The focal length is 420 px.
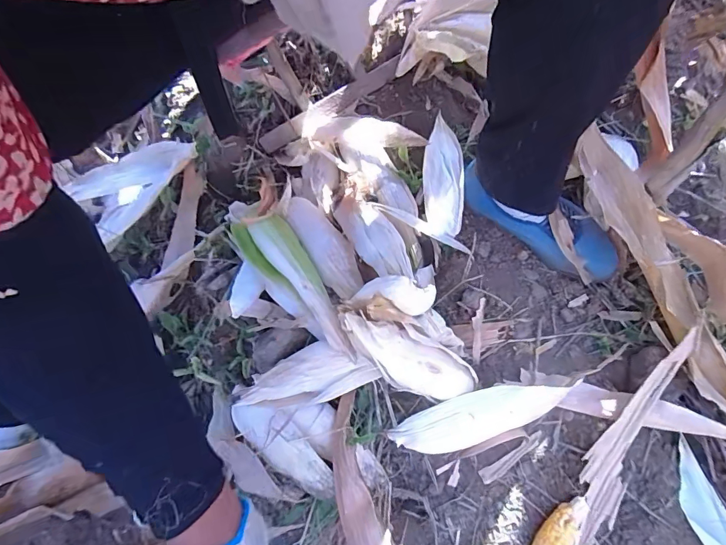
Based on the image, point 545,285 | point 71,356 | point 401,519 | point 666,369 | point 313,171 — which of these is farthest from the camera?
point 313,171

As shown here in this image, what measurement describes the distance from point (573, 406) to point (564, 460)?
0.219 ft

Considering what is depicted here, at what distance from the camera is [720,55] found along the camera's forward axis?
0.536m

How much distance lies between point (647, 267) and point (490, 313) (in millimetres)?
192

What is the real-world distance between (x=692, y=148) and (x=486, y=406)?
1.167ft

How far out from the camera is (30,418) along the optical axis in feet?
0.894

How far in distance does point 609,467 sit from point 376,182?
0.454m

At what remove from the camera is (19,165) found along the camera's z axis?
235 millimetres

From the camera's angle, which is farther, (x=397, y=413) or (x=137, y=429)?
(x=397, y=413)

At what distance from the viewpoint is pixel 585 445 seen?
0.466 meters

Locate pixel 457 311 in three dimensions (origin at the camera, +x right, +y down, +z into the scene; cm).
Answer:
(13.0, 5.3, 54.8)

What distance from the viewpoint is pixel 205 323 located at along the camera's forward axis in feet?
1.994

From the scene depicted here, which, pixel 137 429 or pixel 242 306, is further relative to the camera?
pixel 242 306

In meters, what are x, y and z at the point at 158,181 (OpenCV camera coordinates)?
(-0.284, -0.128, 0.633)

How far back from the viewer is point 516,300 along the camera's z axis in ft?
1.772

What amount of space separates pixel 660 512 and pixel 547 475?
131 mm

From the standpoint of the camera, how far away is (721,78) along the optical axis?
0.607m

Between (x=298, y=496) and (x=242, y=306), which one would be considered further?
(x=242, y=306)

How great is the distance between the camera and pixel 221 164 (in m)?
0.660

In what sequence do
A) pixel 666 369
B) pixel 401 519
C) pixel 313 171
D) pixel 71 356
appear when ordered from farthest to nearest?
pixel 313 171 → pixel 401 519 → pixel 666 369 → pixel 71 356

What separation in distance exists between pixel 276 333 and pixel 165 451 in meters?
0.242

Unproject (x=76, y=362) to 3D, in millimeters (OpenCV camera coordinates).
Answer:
(-178, 58, 281)

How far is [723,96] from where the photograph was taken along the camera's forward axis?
35.8 cm
